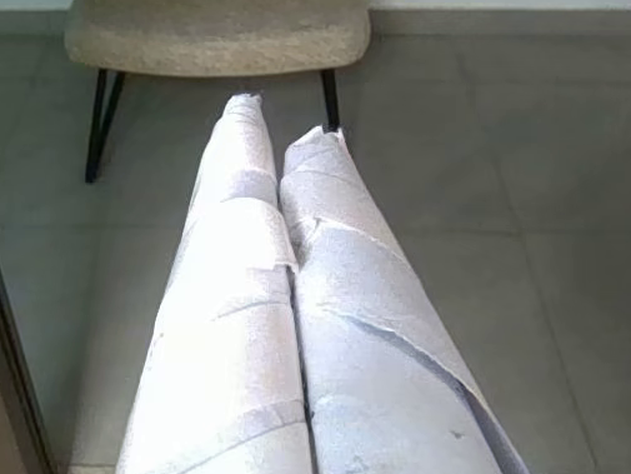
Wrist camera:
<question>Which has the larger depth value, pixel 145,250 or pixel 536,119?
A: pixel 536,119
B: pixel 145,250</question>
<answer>A</answer>
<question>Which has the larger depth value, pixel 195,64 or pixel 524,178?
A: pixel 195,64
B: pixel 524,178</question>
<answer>B</answer>
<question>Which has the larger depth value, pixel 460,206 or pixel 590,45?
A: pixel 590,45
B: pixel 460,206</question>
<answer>A</answer>
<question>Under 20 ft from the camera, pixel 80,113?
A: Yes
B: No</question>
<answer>A</answer>
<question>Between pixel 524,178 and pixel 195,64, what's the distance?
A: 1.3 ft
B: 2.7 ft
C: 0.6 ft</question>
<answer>B</answer>
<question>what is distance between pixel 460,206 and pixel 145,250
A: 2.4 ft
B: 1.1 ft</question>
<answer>A</answer>
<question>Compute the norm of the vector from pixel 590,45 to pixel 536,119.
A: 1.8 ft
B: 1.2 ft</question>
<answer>B</answer>
